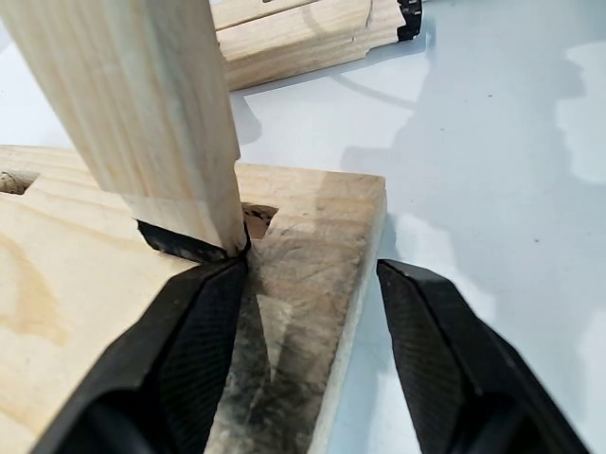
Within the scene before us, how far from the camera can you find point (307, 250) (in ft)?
0.319

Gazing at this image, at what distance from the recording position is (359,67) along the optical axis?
0.648 ft

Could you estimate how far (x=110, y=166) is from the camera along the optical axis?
3.00 inches

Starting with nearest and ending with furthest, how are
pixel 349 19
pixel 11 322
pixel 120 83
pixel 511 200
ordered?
pixel 120 83 → pixel 11 322 → pixel 511 200 → pixel 349 19

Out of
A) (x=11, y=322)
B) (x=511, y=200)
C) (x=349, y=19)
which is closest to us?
(x=11, y=322)

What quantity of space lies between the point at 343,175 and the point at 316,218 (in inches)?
0.94

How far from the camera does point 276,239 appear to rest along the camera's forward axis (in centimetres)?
10.1

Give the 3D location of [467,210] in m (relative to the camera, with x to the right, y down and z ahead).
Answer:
(0.073, -0.017, 0.133)

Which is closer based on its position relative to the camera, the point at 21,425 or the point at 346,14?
the point at 21,425

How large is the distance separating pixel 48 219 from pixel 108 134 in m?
0.092

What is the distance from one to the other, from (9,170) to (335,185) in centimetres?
18.5

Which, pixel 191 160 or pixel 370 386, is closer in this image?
pixel 191 160

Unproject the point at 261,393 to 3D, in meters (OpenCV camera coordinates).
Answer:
(-0.013, 0.039, 0.077)

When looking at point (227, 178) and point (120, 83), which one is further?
point (227, 178)

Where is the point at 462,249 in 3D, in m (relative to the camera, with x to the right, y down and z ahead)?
(0.067, 0.001, 0.125)

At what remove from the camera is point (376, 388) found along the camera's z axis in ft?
0.341

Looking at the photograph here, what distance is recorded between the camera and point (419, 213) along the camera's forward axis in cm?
13.8

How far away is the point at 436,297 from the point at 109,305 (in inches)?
4.08

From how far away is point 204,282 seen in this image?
0.073 metres

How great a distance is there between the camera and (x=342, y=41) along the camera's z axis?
0.191 meters

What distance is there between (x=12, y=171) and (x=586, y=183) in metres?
0.291

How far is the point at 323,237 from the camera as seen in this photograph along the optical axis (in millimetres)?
99

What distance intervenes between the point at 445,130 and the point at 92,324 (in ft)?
0.607
